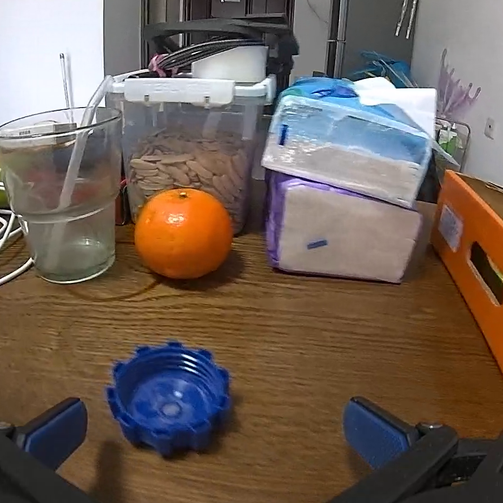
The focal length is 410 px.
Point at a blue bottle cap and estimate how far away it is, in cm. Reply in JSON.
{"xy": [169, 398], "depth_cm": 18.0}
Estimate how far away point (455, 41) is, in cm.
157.6
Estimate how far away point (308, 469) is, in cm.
16.3
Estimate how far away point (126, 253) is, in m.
0.298
